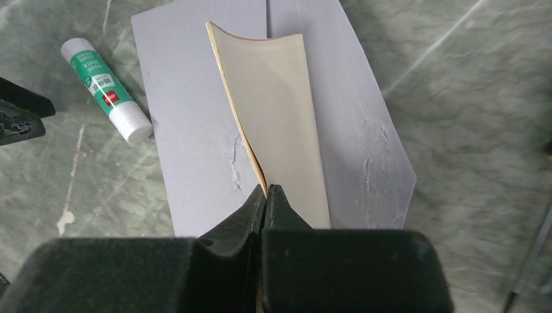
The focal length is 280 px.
For this image, determine the depth of the spot at pixel (x=250, y=177). I need it in cm.
~17.4 cm

nearer the camera? the spot at pixel (x=37, y=244) or the spot at pixel (x=393, y=158)
the spot at pixel (x=393, y=158)

How far back from the lens is the spot at pixel (x=366, y=27), in cm?
~13.9 cm

What depth would a depth sensor at the camera report for the spot at pixel (x=23, y=184), in cm?
~26.4 cm

Not the pixel distance, the real one: how far is the spot at pixel (x=37, y=244) from the spot at pixel (x=250, y=177), in cm?
~25.1 cm

